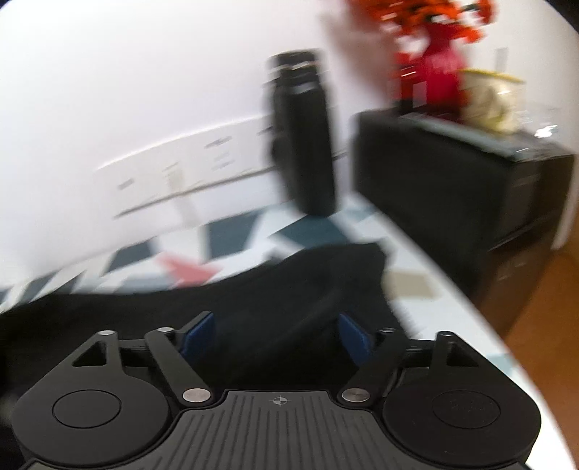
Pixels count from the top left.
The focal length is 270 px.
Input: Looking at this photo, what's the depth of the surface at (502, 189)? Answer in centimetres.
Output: 18.5
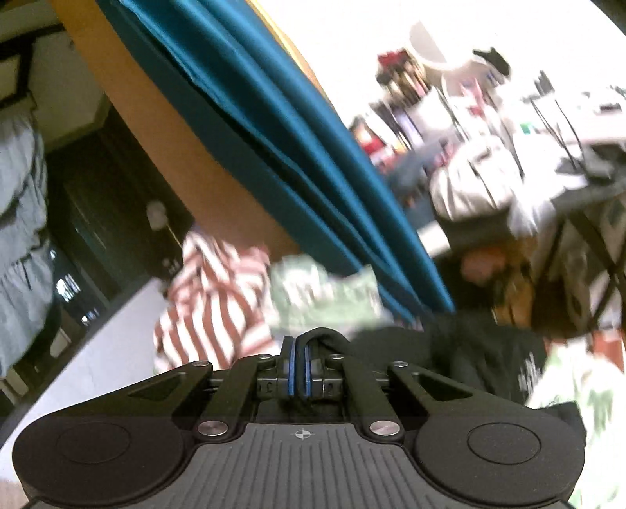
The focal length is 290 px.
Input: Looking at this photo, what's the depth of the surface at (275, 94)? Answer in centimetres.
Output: 40.4
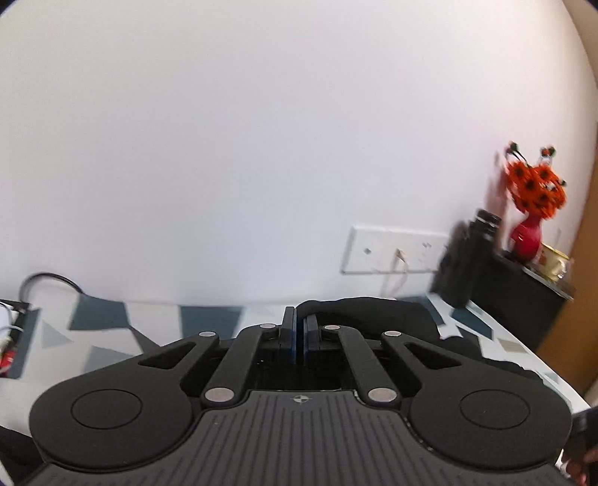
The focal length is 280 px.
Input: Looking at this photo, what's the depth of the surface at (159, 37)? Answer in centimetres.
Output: 26.6
